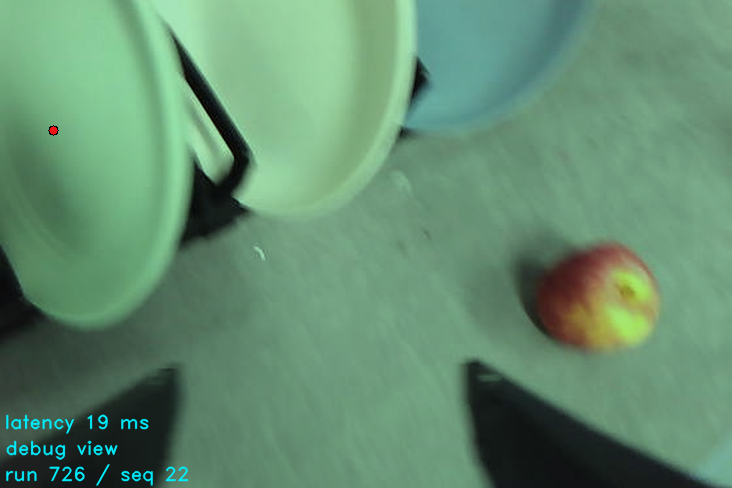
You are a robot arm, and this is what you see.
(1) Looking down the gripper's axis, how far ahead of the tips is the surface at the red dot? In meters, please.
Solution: 0.189 m.
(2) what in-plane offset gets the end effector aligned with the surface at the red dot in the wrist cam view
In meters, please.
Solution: 0.132 m to the left / 0.029 m up.
